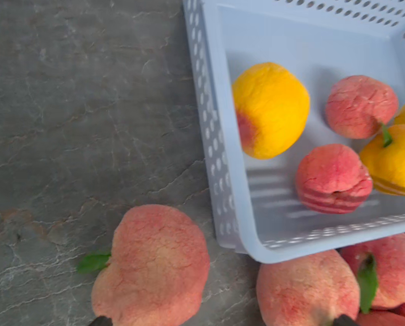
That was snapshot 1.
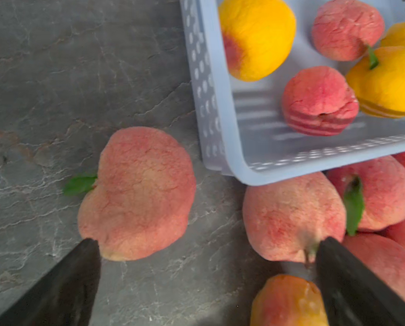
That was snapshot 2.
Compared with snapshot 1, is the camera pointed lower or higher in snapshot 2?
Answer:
lower
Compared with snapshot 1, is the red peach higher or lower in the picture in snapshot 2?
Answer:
higher
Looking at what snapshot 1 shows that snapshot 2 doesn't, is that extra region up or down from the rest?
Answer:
up
